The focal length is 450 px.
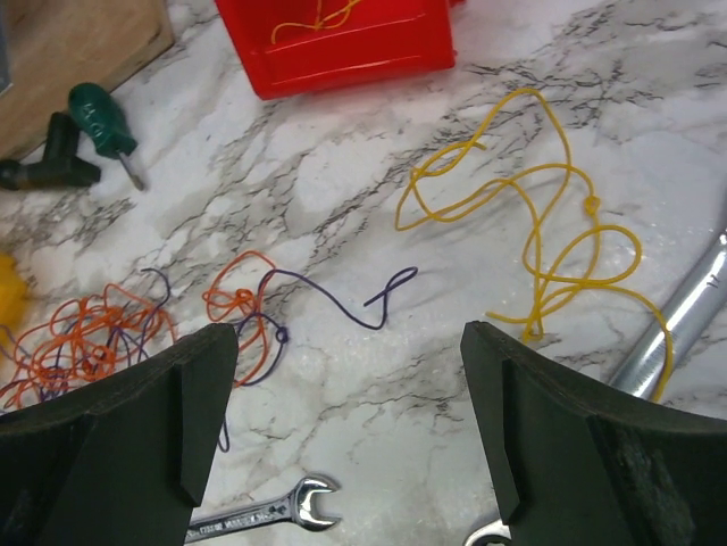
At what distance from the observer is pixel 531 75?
23.3 centimetres

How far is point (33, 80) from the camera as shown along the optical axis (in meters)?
0.39

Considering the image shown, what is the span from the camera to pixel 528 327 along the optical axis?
21.6 cm

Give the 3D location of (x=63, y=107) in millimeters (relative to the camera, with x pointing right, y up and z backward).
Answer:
(-254, 140, -369)

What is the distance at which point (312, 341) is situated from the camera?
0.26 m

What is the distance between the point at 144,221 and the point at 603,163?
30.4cm

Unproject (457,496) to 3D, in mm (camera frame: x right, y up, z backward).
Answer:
(45, -110, -221)

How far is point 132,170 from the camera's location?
1.096 ft

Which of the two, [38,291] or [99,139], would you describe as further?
[38,291]

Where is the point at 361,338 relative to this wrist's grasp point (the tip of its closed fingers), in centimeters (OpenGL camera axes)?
(0.3, -1.6, -10.2)

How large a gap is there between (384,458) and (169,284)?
19.0 centimetres

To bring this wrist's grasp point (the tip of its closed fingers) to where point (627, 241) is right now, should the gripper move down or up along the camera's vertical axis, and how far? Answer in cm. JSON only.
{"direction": "up", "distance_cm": 3.5}

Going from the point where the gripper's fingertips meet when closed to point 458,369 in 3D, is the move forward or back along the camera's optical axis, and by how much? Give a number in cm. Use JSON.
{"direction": "forward", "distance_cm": 8.0}

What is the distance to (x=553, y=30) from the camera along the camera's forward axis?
0.23 meters

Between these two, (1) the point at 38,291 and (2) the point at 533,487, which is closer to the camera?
(2) the point at 533,487

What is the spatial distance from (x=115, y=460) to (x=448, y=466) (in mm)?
181

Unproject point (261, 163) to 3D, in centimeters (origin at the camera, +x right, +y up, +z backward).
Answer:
(-6.9, 7.4, -29.5)

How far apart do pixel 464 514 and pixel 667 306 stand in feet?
0.45

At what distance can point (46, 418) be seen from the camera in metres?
0.07

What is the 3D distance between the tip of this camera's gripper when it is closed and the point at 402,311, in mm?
99

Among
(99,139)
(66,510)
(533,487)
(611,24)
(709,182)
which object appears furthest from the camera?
(99,139)

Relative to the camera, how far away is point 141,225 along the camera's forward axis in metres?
0.33

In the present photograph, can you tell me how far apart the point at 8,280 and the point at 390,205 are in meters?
0.32

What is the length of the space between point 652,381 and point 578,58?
0.16 m

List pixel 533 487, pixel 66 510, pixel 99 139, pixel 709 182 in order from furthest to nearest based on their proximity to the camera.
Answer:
1. pixel 99 139
2. pixel 709 182
3. pixel 533 487
4. pixel 66 510

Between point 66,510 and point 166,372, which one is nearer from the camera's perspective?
point 66,510

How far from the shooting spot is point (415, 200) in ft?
0.82
